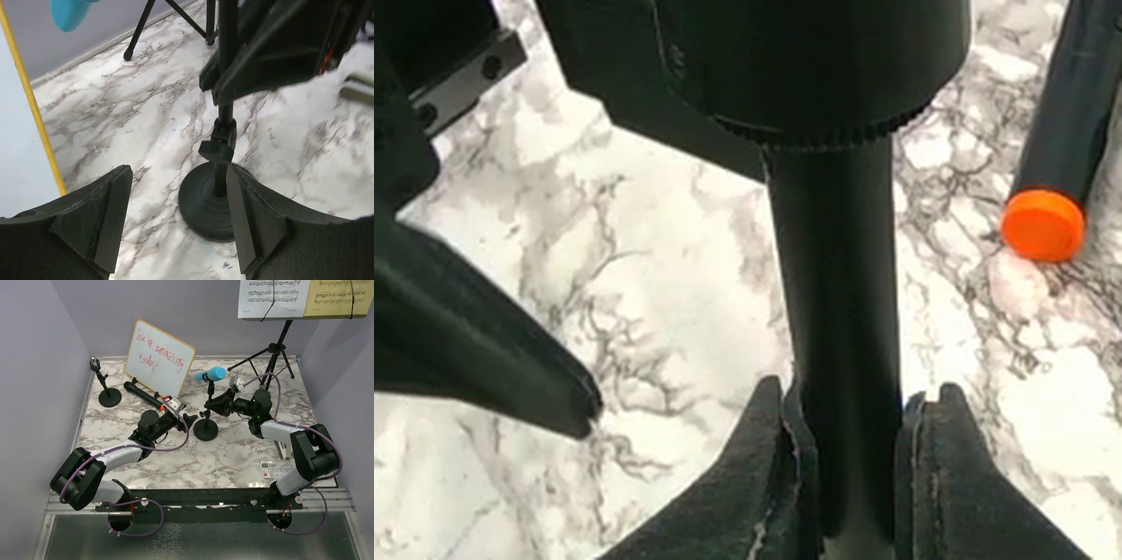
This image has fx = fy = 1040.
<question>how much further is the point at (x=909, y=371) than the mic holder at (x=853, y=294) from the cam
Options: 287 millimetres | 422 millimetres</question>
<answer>287 millimetres</answer>
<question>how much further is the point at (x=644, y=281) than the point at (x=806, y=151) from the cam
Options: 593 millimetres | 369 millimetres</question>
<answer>369 millimetres</answer>
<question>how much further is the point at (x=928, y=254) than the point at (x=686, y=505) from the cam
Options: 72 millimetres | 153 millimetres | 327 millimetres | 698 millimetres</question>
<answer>327 millimetres</answer>
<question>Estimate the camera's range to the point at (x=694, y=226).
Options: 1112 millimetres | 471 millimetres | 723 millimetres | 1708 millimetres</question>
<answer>471 millimetres</answer>
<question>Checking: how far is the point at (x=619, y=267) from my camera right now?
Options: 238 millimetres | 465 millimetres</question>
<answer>465 millimetres</answer>
